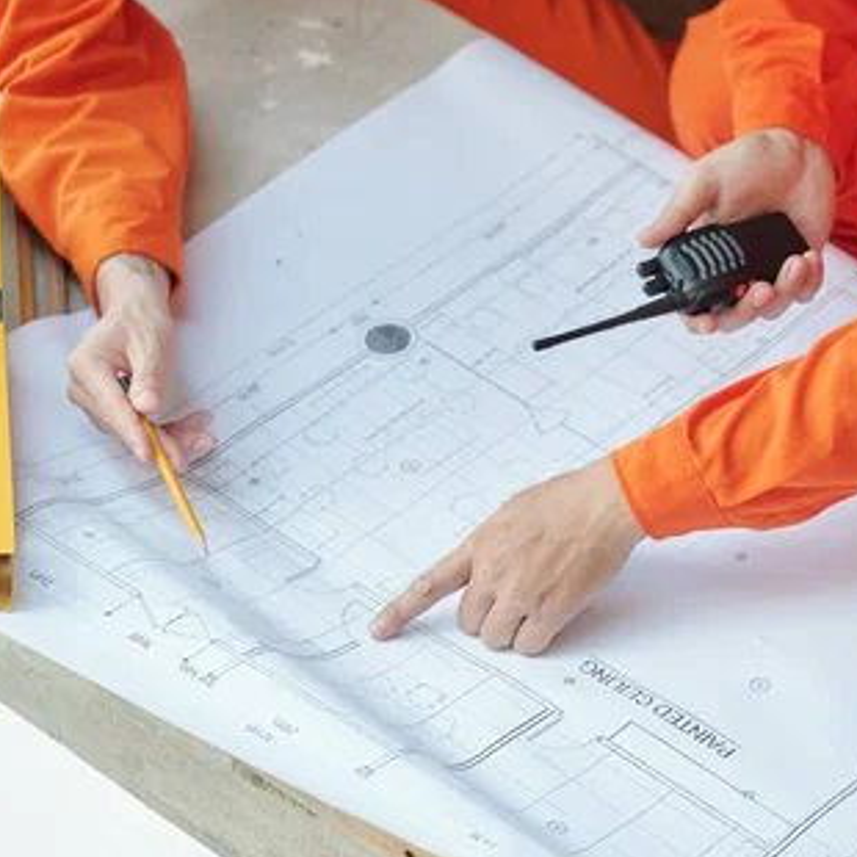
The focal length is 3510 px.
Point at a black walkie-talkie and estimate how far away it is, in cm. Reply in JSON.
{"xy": [703, 272], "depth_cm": 231.2}
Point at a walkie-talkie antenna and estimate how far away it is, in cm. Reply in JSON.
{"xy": [615, 322], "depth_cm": 232.9}
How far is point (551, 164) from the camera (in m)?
2.557
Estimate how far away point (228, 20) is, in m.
2.683
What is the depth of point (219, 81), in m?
2.628
